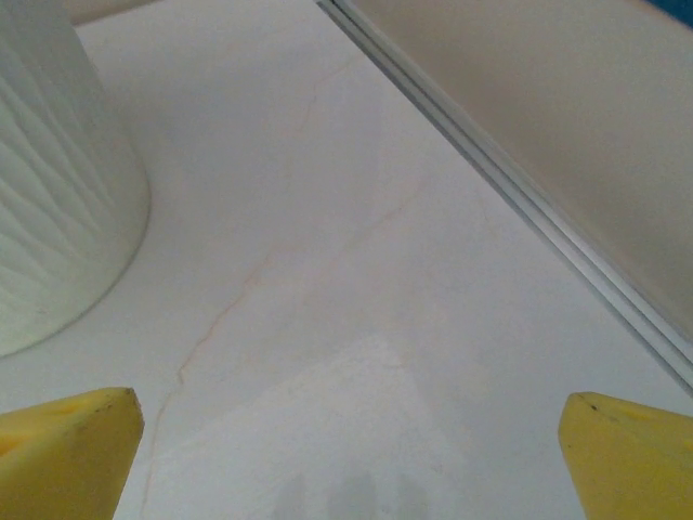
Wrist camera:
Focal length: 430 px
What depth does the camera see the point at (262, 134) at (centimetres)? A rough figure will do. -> Around 37 centimeters.
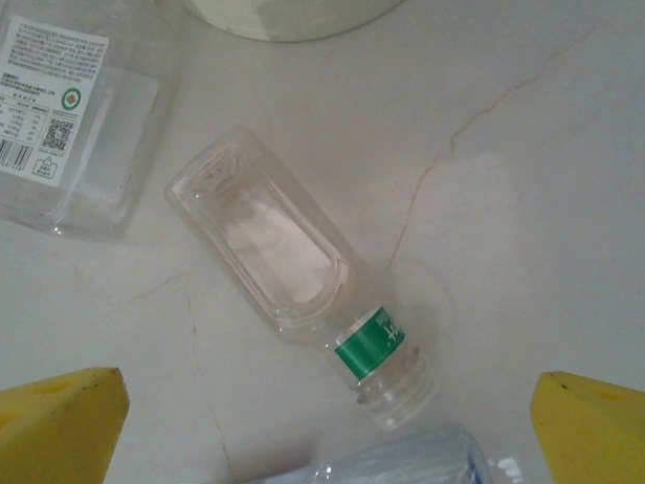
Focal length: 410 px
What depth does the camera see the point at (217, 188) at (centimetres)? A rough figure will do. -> Around 20 centimeters.
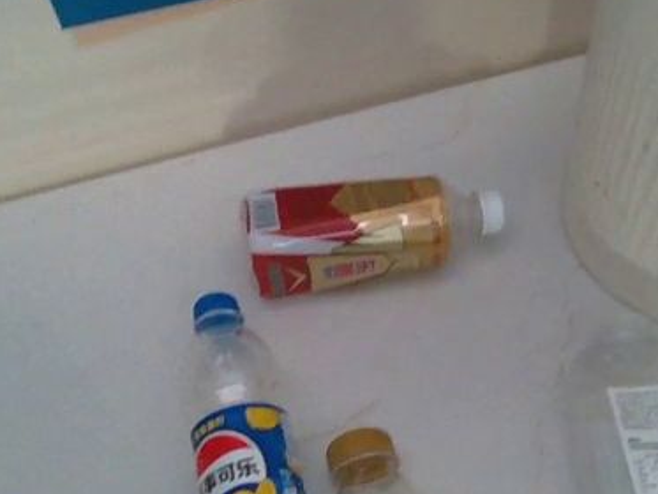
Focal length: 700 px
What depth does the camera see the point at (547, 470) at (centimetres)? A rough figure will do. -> Around 40 centimeters.
